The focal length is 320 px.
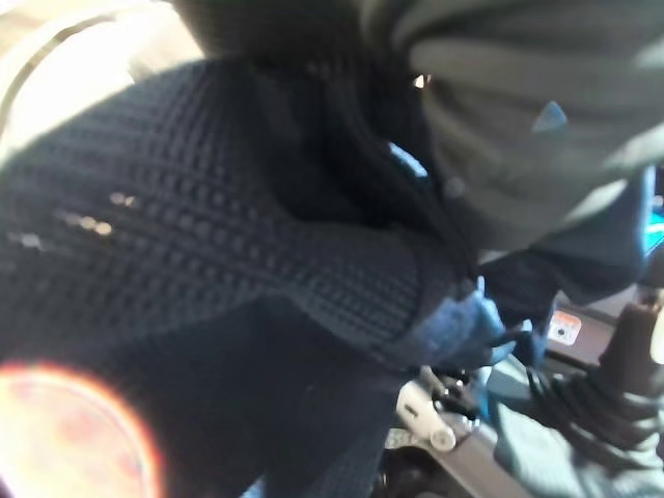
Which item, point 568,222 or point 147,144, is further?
point 568,222

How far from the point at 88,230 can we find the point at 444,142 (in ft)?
0.20

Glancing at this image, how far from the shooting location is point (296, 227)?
0.06 metres

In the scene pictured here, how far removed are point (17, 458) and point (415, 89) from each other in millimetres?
105

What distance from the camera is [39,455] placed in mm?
61

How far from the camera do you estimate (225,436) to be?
75mm

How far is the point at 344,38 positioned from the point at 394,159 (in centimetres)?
2.3

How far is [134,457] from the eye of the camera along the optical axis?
65mm

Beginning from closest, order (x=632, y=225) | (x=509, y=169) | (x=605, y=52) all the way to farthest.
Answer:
(x=605, y=52)
(x=509, y=169)
(x=632, y=225)

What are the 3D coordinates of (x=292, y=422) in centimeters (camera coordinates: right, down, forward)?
(-1.2, 4.0, 8.3)

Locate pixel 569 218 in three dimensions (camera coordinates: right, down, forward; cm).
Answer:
(5.4, -1.2, 7.6)

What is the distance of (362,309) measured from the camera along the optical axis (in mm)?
66

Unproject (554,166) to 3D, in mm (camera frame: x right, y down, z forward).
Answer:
(42, -20, 63)

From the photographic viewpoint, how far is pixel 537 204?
7.2 cm

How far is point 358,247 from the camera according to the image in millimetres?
66

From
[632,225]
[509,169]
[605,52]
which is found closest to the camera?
[605,52]

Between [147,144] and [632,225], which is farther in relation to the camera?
[632,225]

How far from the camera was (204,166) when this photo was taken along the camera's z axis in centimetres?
5.1

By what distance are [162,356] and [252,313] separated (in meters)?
0.02

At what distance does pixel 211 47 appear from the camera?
0.06m

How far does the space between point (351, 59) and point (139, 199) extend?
4.4cm

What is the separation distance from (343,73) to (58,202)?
0.05 m

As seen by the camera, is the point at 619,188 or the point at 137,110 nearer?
the point at 137,110
